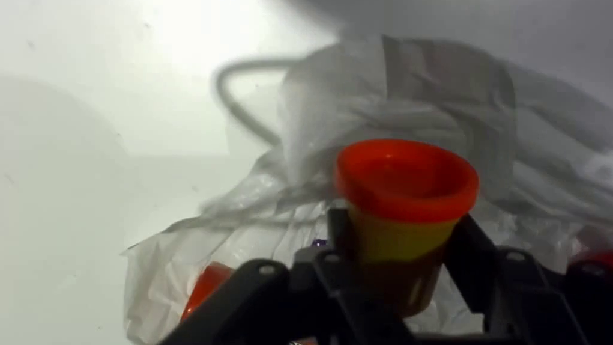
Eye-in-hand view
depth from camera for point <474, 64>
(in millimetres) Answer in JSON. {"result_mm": 192}
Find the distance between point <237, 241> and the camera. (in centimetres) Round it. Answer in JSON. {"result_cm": 27}
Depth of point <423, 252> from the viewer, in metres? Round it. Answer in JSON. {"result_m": 0.14}
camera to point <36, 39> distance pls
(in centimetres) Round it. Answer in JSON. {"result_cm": 25}
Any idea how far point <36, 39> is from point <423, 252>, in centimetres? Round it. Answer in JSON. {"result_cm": 24}
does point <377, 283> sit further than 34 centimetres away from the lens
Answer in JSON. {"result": false}
